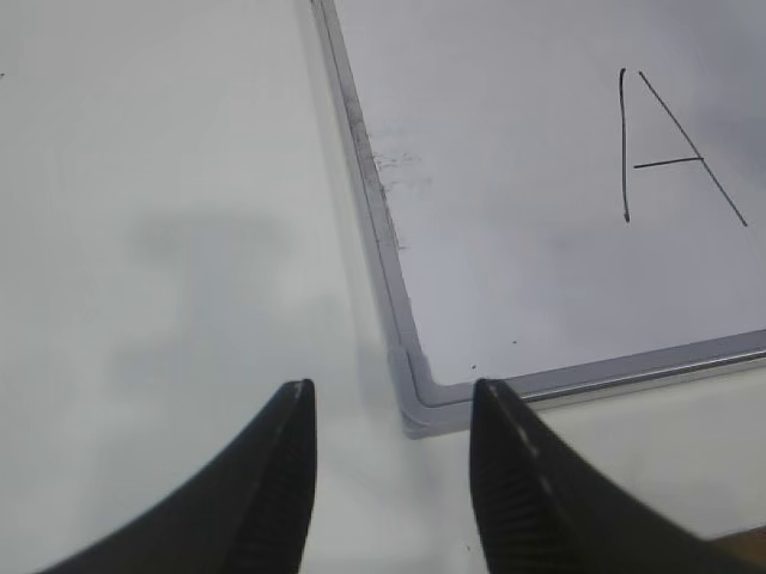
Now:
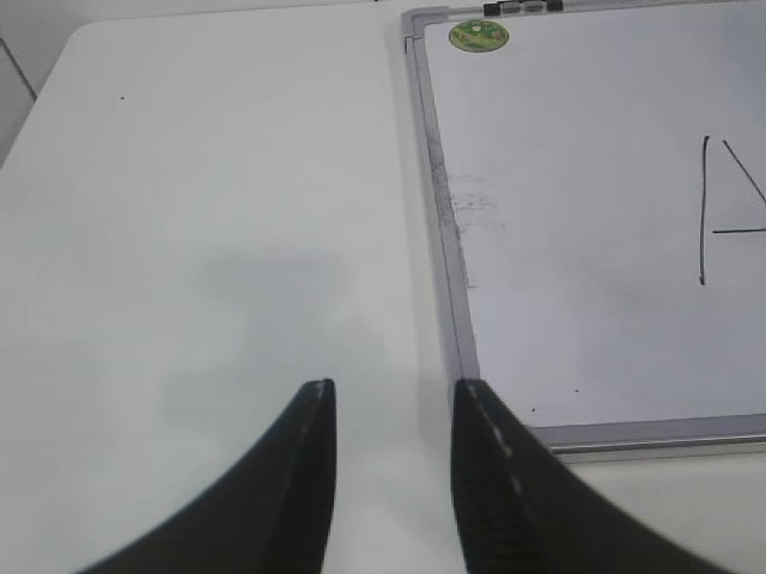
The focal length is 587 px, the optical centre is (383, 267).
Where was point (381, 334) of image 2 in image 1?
[313, 307]
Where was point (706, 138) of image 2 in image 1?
[623, 70]
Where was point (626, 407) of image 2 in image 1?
[562, 352]
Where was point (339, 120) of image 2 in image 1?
[247, 81]
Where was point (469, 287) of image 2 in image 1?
[400, 249]
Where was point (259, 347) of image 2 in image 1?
[185, 336]
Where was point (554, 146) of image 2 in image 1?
[474, 92]
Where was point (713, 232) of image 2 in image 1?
[634, 167]
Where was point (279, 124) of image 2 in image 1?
[182, 91]
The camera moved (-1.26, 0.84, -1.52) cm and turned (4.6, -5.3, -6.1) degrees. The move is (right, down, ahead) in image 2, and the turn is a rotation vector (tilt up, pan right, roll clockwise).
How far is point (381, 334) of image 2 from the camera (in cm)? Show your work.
In image 1: (313, 307)
Lens distortion: small
Without the rotation = (313, 307) rotated by (-4.6, 5.3, 6.1) degrees = (361, 349)
Parallax in x = 361 - 381 = -20 px
Pixels from centre = 361 - 383 = -22 px
Depth = (focal length * move right - pixels from centre * move ahead) / parallax = (587 * (-1.26) - (-22) * (-1.52)) / (-20) = (-739.62 - 33.44) / (-20) = -773.06 / (-20) = 38.7 cm
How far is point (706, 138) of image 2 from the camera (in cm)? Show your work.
In image 1: (623, 70)
Lens distortion: small
Without the rotation = (623, 70) rotated by (-4.6, 5.3, 6.1) degrees = (701, 143)
Parallax in x = 701 - 706 = -5 px, too small to triangulate
Depth by eye: about 48.8 cm
